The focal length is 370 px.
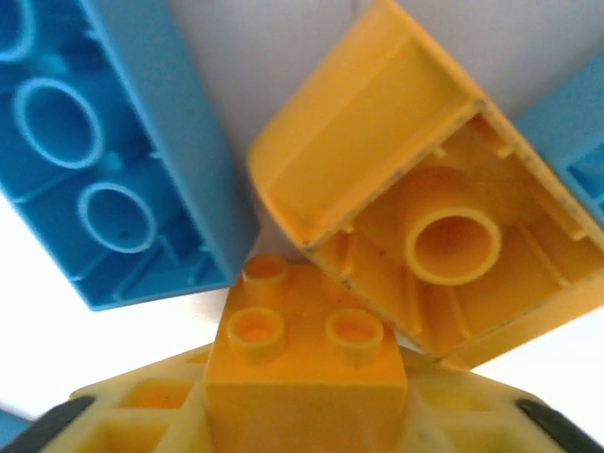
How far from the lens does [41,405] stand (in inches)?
5.33

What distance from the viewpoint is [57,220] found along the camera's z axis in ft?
0.206

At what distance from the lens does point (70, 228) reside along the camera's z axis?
0.212 ft

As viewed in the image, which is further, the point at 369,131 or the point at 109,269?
the point at 109,269

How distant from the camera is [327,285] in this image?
0.077 m

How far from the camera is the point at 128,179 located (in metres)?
0.057

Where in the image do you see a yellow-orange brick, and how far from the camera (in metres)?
[307,363], 0.062 metres

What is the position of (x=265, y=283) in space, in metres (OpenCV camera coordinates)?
(-0.007, 0.011, 0.074)

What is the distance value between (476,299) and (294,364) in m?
0.032

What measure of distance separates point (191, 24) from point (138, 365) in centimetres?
9.9

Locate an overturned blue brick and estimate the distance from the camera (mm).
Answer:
(104,142), 54 mm

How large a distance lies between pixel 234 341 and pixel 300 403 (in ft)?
0.049

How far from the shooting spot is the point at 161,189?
60 mm

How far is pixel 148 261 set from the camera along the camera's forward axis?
71mm

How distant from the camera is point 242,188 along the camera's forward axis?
0.071m

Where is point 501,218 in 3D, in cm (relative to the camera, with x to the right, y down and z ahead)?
(3.3, -0.1, 6.1)

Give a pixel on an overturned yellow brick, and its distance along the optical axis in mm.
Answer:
(415,217), 53 mm

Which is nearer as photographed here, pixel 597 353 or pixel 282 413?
pixel 282 413

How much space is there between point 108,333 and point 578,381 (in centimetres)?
12.7
